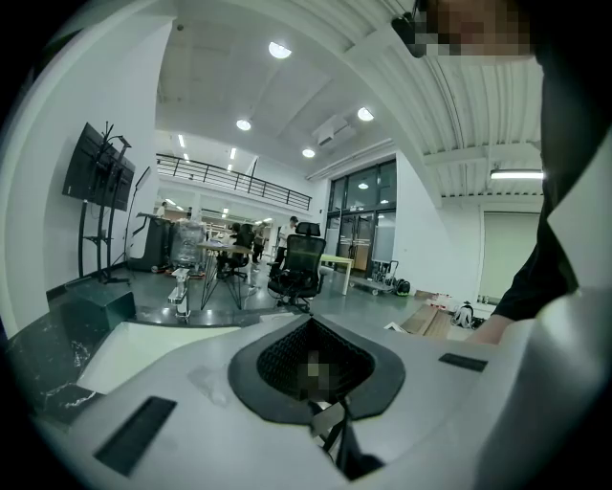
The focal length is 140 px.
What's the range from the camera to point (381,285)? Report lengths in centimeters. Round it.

328

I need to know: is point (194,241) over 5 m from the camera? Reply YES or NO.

NO

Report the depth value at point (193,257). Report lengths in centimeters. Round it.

218

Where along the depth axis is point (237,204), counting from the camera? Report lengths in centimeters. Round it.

520

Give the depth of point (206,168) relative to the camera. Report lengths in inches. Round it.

169

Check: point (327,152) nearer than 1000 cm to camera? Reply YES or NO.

YES

